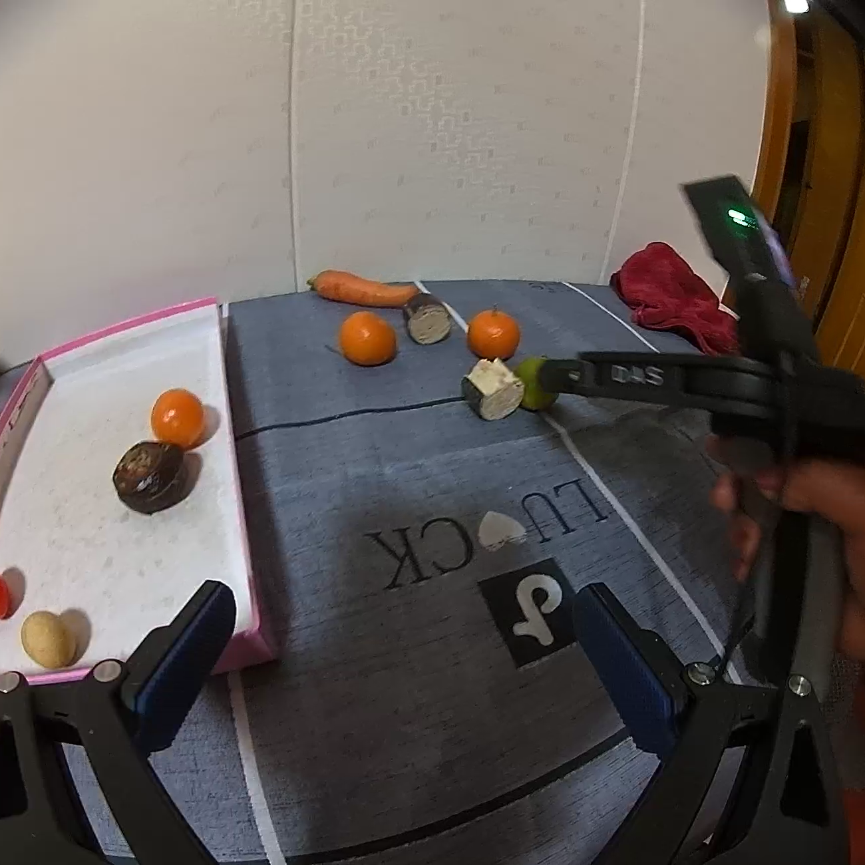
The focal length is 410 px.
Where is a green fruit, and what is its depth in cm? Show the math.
Position in the image: (534, 400)
Edges: (530, 356), (541, 410)
Apparent size = sqrt((541 - 530)^2 + (410 - 356)^2) = 55 px
True size: about 3.5 cm
Distance from the camera = focal length * true size / apparent size = 410 * 3.5 / 55 = 26.1 cm
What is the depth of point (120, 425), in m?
0.228
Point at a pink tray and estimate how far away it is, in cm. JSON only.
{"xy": [109, 587], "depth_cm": 14.8}
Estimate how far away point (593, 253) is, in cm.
44.3
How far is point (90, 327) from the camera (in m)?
0.312
